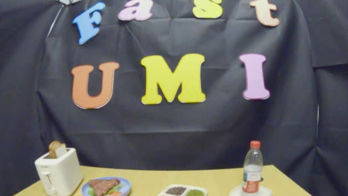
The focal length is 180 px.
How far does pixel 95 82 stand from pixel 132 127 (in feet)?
1.287

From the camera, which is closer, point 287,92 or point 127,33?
point 287,92

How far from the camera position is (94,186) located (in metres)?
0.541

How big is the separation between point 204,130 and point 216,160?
0.214m

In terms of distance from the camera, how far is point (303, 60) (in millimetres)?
896

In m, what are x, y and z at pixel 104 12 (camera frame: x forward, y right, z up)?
(1.067, -0.524, 0.712)

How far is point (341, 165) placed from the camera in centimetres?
57.0

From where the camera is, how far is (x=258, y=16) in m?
1.006

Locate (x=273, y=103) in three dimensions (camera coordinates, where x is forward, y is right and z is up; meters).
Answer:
(0.961, 0.591, -0.026)

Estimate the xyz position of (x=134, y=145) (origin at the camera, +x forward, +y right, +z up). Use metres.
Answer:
(0.972, -0.234, -0.300)

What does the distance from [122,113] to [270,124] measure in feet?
2.878

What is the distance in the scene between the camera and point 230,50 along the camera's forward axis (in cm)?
102.3

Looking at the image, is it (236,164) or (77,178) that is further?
(236,164)

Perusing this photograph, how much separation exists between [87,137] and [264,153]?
3.560 feet

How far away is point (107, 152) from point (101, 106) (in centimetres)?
30.8

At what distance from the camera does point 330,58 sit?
2.361ft

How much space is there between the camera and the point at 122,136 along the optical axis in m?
0.979

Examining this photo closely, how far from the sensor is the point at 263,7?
3.306ft

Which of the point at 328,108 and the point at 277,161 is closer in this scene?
the point at 328,108

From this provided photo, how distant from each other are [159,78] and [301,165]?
107.8cm

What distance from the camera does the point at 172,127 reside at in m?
0.986
